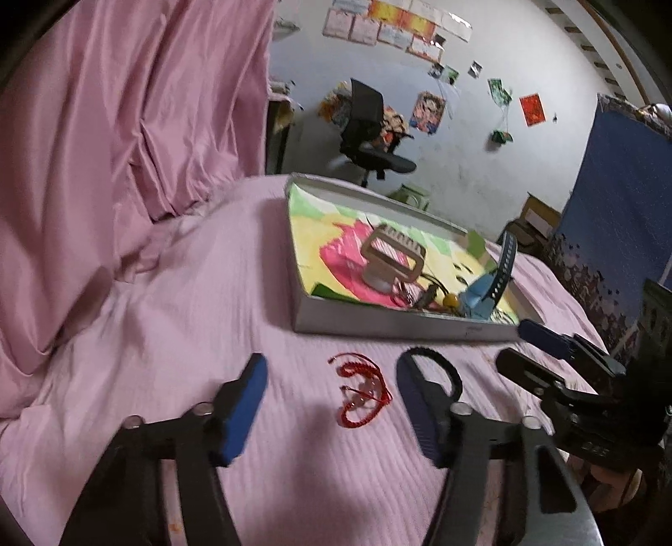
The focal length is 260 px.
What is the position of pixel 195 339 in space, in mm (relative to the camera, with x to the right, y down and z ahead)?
(-85, 29, 144)

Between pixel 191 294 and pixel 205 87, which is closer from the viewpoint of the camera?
pixel 191 294

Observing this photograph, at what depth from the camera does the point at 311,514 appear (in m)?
0.08

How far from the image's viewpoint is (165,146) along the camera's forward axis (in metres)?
0.47

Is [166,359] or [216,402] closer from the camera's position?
[216,402]

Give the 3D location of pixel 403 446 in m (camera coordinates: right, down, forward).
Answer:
(0.040, 0.086, 0.122)

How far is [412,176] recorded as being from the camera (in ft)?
6.57

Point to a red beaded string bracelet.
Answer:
[363,393]

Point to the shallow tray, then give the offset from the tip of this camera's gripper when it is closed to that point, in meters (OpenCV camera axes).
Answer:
[378,325], offset (0.033, -0.011, 0.051)

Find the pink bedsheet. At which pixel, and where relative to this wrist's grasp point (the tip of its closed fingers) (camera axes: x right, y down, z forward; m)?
[189, 294], offset (-0.105, -0.033, 0.039)

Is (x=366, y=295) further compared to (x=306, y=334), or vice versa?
(x=366, y=295)

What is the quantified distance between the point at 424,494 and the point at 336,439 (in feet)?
0.19

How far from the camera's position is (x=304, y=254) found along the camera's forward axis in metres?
0.25

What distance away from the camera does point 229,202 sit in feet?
1.14

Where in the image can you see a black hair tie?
[437, 369]

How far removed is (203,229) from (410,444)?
26.9 centimetres

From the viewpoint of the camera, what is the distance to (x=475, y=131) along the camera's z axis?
66.99 inches

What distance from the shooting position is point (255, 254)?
226mm

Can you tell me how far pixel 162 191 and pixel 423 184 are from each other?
6.970ft

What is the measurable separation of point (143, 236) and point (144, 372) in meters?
0.28

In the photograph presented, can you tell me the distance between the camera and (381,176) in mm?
1646

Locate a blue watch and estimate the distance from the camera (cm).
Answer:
(489, 290), 22.8 cm
